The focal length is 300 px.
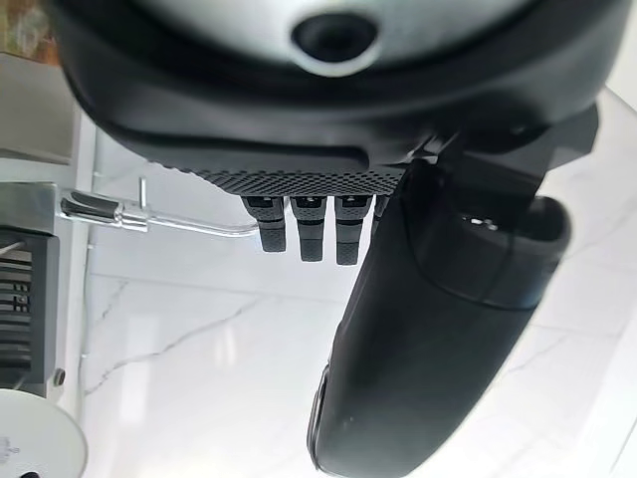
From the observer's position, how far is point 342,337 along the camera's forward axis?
0.273 feet

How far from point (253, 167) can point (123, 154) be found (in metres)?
0.564

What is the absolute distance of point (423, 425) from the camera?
0.248ft

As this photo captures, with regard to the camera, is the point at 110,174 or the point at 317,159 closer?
the point at 317,159

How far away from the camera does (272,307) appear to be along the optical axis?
68.1 cm

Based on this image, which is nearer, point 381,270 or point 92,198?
point 381,270

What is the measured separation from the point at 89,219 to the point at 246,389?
489mm

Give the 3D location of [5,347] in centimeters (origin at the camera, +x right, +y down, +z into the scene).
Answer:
(-41.9, 12.1, 37.6)

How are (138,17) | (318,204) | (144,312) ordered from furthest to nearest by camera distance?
(144,312) > (318,204) > (138,17)

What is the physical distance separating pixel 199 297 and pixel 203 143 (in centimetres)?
61.8

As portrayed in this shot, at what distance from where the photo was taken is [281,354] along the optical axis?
0.717 meters

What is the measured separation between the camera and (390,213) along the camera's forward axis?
0.066m

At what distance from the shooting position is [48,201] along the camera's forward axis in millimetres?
375

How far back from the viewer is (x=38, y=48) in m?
0.370

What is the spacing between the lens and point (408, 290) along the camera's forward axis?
0.066m

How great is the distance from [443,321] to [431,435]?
35 millimetres

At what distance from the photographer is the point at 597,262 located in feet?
2.565

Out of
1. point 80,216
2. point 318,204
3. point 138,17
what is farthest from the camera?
point 80,216

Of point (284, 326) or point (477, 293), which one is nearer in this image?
point (477, 293)

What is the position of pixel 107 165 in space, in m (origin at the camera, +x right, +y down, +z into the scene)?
(-0.374, -0.142, 0.498)

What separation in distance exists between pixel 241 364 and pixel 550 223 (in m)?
0.727

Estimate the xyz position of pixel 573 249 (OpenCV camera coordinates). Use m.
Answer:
(0.590, -0.006, 0.740)

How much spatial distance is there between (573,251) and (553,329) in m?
0.205
